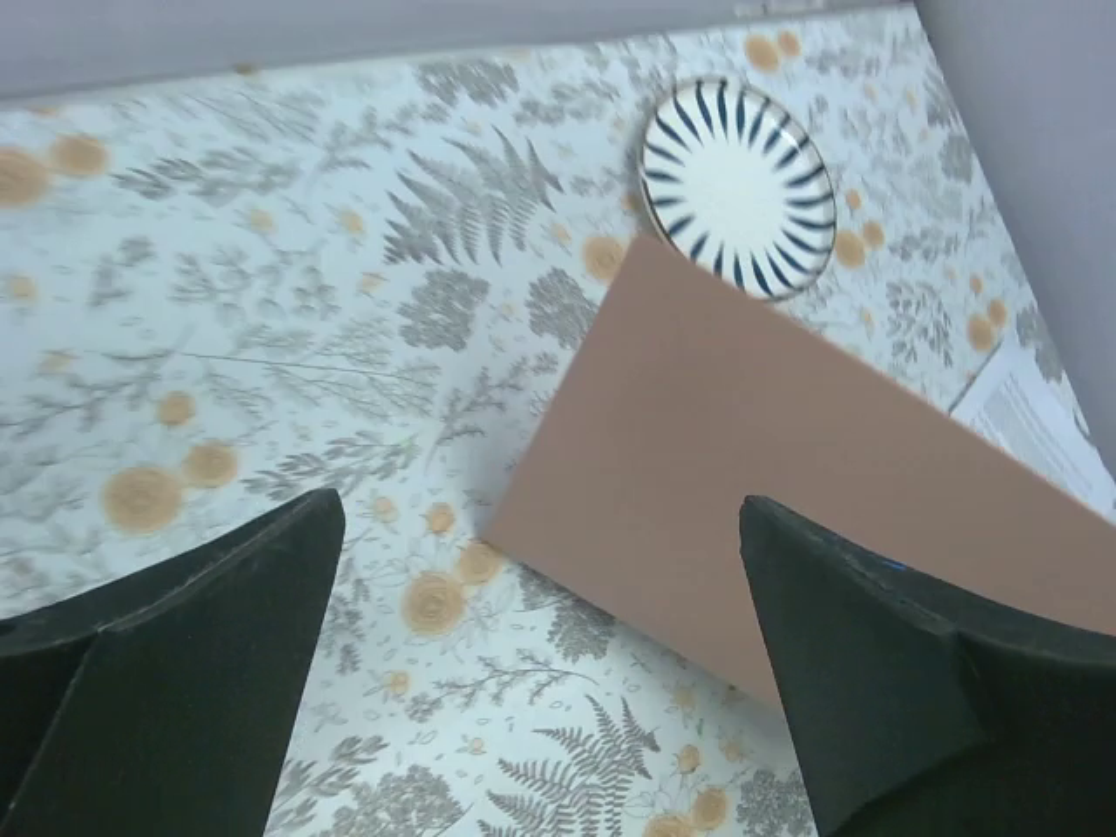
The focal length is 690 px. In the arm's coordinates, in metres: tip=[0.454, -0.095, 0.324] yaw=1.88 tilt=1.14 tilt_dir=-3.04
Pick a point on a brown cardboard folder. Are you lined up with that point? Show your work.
Brown cardboard folder: pixel (700, 401)
Where the gripper would land if it went straight down: (348, 550)
Offset right in the image ≈ 0.144 m
Offset up in the image ≈ 0.070 m
Image right, in the arm's axes = (cos(yaw), sin(yaw)) = (cos(1.88), sin(1.88)) = (-0.304, 0.953)
Image up, in the arm's axes = (-sin(yaw), cos(yaw)) = (-0.953, -0.304)
Move = offset right × image right + offset up × image up = 0.144 × (-0.304, 0.953) + 0.070 × (-0.953, -0.304) = (-0.110, 0.116) m
Goal = tip + move = (0.454, -0.095) + (-0.110, 0.116) = (0.344, 0.021) m
Length of the move = √((-0.110)² + 0.116²) = 0.160 m
Lined up (within 0.02 m)? 0.160 ≥ 0.02, so no
